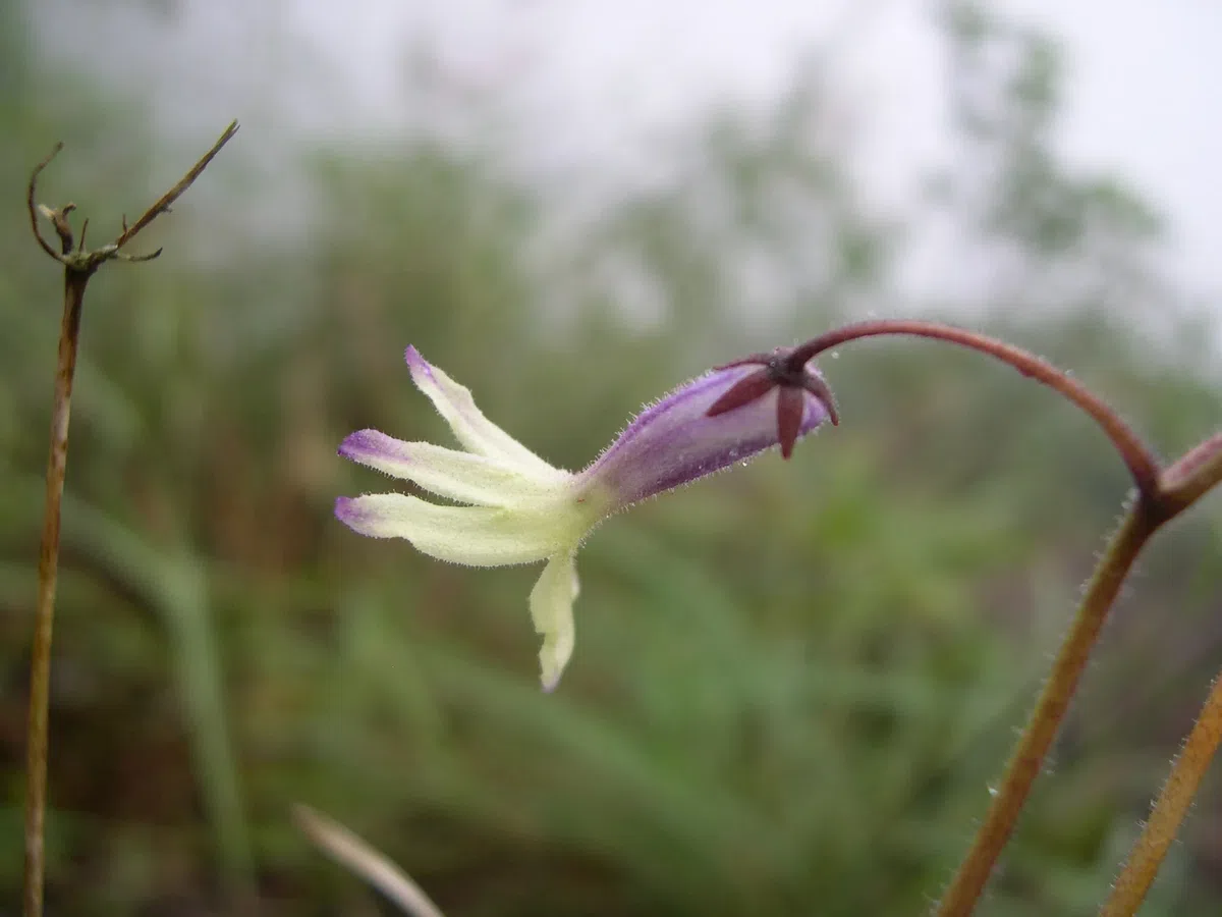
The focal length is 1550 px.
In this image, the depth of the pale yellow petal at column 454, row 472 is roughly 6.5 cm.
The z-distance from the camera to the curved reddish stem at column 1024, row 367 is 5.7 cm.
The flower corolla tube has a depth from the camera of 6.5 cm.
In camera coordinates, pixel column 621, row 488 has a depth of 6.6 cm.
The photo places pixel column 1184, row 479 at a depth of 5.5 cm.
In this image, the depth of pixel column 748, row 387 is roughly 6.2 cm.
